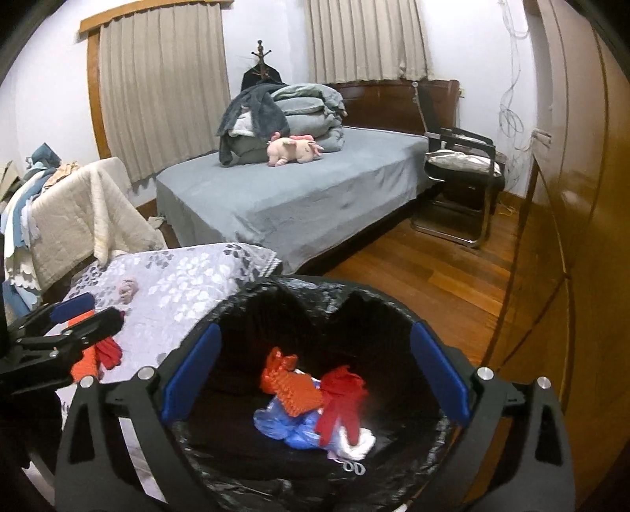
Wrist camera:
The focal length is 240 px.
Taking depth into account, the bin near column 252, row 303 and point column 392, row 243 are 1155 mm apart.
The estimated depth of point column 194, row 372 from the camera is 82 mm.
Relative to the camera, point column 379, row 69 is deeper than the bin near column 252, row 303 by 1453 mm.
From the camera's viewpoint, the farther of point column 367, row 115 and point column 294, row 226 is point column 367, row 115.
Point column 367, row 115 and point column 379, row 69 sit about 546 mm from each other.
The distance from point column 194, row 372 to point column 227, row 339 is 259 mm.
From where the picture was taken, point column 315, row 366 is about 383 mm away.
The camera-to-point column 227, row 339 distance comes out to 319 mm.
